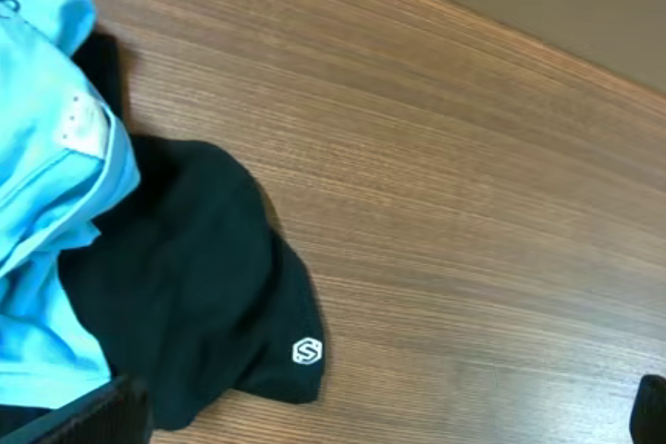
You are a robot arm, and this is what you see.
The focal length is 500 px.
> If you measured straight from the logo seen at (307, 350) to the dark fabric seen at (187, 284) with a ruler, what would you get? A rough figure will do. Write numbers in words.
eight centimetres
> Out of the white label seen at (80, 134) and the logo seen at (307, 350), which is closer in?
the white label
> What's the z-distance of the dark fabric seen at (187, 284) from the camera? A rough figure will do. Write numbers in words.
twenty-eight centimetres
